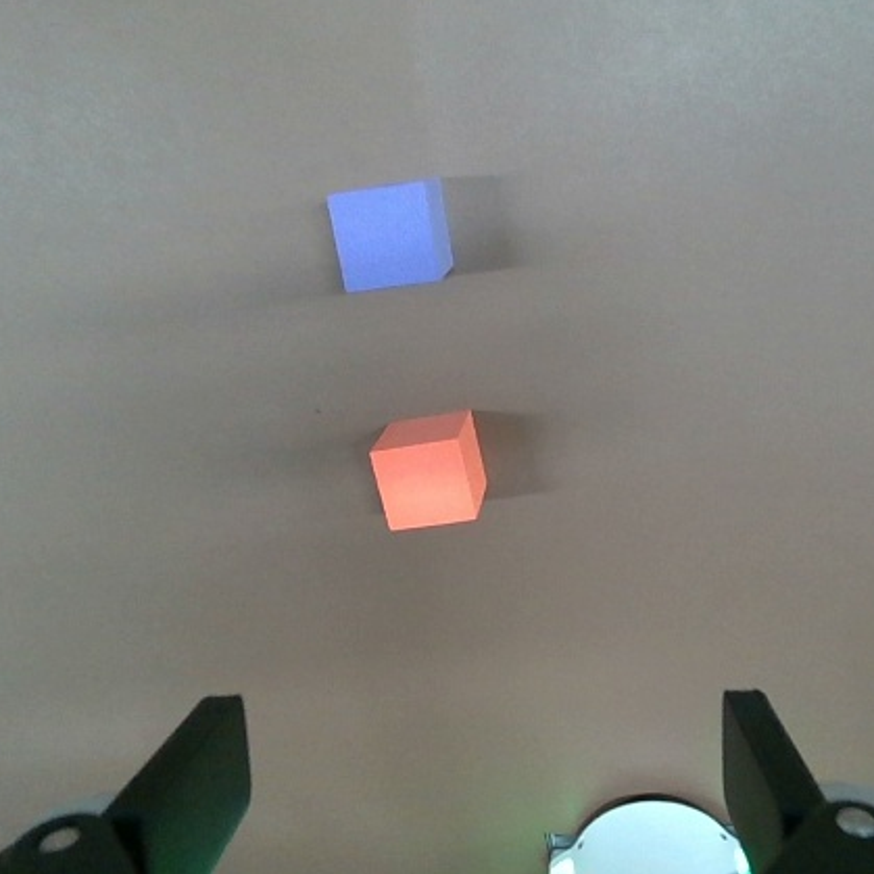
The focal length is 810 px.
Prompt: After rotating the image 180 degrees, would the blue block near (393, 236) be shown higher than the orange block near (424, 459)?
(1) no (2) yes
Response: (1) no

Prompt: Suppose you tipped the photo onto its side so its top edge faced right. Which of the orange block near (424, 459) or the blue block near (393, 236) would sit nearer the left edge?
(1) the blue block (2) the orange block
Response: (2) the orange block

